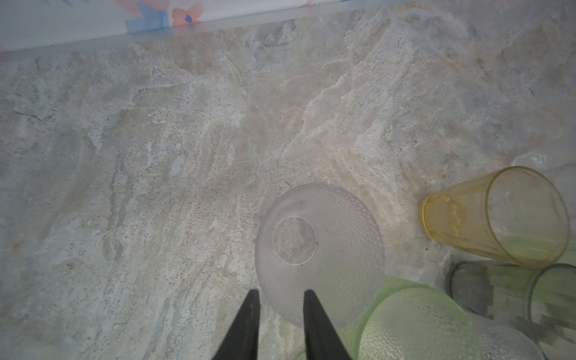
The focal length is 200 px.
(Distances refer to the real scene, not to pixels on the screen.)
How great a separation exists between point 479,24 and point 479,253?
1.028 feet

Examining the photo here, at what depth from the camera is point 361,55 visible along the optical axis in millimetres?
262

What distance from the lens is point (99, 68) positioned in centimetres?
22.5

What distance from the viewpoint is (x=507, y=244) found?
159 millimetres

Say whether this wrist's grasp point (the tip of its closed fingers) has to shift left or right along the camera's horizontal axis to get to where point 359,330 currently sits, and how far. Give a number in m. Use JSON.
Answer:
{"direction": "right", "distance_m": 0.043}

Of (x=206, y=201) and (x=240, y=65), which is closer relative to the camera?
(x=206, y=201)

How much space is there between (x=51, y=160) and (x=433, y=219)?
39.4 centimetres

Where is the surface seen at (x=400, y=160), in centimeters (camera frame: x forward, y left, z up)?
(24.3, -14.0, 2.6)

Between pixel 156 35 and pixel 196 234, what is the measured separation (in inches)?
9.00

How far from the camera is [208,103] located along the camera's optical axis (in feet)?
0.757

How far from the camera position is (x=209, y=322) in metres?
0.194

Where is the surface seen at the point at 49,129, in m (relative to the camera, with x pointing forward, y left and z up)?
(0.209, 0.243, 0.054)

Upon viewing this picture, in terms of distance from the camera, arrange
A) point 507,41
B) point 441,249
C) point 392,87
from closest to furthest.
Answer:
point 441,249 → point 392,87 → point 507,41

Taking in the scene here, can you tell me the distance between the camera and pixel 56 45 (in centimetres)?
22.6

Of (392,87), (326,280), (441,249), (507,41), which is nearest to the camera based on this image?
(326,280)

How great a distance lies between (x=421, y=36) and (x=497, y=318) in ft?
1.029

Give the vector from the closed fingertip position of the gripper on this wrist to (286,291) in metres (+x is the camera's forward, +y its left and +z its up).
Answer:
(0.018, -0.002, -0.005)

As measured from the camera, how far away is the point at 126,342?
185mm

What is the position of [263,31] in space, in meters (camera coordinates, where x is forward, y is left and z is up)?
(0.253, 0.026, 0.178)

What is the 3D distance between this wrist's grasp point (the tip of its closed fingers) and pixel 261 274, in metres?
0.022

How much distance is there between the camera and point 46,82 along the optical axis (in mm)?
216

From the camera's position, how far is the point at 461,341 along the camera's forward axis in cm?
11.8

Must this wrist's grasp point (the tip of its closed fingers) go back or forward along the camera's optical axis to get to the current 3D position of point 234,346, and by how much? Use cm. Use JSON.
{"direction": "back", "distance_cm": 3.2}

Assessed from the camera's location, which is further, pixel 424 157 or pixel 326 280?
pixel 424 157

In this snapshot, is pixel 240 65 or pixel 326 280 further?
pixel 240 65

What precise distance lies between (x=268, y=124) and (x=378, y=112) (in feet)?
0.451

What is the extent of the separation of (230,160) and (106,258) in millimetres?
147
